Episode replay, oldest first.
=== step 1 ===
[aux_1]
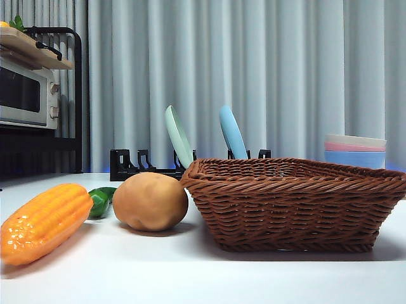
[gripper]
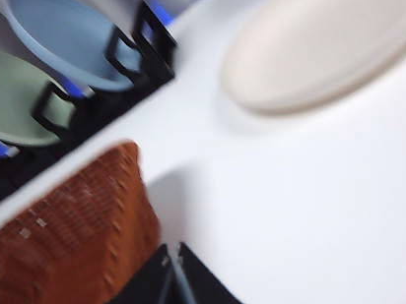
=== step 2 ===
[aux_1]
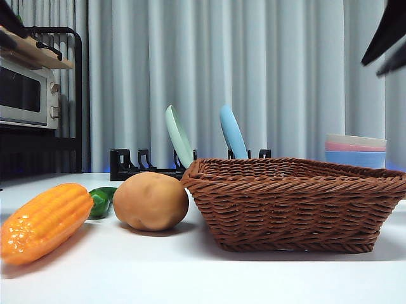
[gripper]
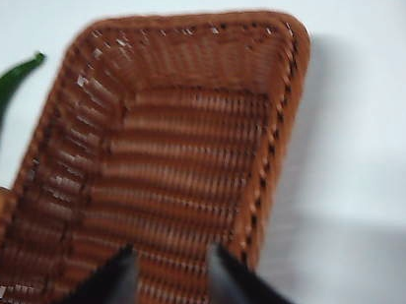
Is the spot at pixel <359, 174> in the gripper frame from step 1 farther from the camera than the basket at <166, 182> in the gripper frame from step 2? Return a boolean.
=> false
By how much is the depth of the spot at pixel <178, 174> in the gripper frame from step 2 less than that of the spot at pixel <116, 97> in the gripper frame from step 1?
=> 26.2cm
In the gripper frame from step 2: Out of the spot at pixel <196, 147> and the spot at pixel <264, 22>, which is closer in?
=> the spot at pixel <264, 22>
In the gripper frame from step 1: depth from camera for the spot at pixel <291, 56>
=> 43.1cm
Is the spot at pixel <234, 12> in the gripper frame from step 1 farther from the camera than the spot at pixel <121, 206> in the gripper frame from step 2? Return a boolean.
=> true
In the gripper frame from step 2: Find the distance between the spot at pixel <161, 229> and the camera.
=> 33.3cm
